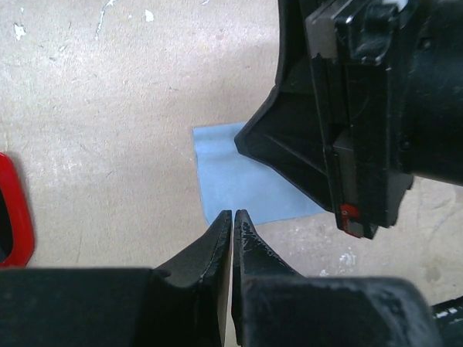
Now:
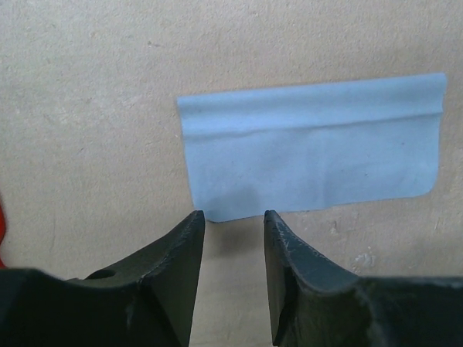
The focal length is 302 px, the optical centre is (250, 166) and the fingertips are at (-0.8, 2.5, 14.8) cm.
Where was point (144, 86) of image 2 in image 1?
[165, 120]
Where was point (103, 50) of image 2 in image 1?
[134, 93]
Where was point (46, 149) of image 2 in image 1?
[80, 173]
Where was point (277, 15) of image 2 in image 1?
[265, 68]
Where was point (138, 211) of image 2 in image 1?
[157, 225]
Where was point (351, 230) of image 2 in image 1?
[333, 233]
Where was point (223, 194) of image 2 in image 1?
[229, 206]
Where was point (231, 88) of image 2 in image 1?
[233, 121]
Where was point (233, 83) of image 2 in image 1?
[234, 118]
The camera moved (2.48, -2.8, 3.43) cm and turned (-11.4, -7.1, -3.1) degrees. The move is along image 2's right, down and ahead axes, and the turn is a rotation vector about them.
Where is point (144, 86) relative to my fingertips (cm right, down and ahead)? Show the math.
In image 1: (165, 120)
Lens distortion: small
Without the rotation = (165, 120) rotated by (11.4, 7.1, 3.1) degrees = (205, 54)
Shift in x = 205 − 144 = 61 px
Pixels from centre = 205 − 250 = -45 px
Depth = (focal length × move right − pixels from centre × move ahead) / shift = (302 × 2.48 − (-45) × 3.43) / 61 = (748.96 − (-154.35)) / 61 = 903.31 / 61 = 14.8 cm
Right of the camera = (x − centre x) × depth / focal length = (144 − 250) × 14.8 / 302 = -5.2 cm
Down from the camera = (y − centre y) × depth / focal length = (86 − 166) × 14.8 / 302 = -3.9 cm
Offset = (right, down, depth) − fingertips = (-5.2, -3.9, 14.8) − (-0.8, 2.5, 14.8) = (-4.4, -6.4, 0.0) cm
Is that point where the fingertips would close? no
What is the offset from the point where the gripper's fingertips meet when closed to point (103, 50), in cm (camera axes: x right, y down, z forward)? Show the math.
In image 1: (134, 93)
Lens distortion: small
Without the rotation = (134, 93) rotated by (11.4, 7.1, 3.1) degrees = (174, 24)
Shift in x = 174 − 103 = 71 px
Pixels from centre = 174 − 250 = -76 px
Depth = (focal length × move right − pixels from centre × move ahead) / shift = (302 × 2.48 − (-76) × 3.43) / 71 = (748.96 − (-260.68)) / 71 = 1009.64 / 71 = 14.2 cm
Right of the camera = (x − centre x) × depth / focal length = (103 − 250) × 14.2 / 302 = -6.9 cm
Down from the camera = (y − centre y) × depth / focal length = (50 − 166) × 14.2 / 302 = -5.5 cm
Offset = (right, down, depth) − fingertips = (-6.9, -5.5, 14.2) − (-0.8, 2.5, 14.8) = (-6.1, -8.0, -0.6) cm
Is that point where the fingertips would close? no
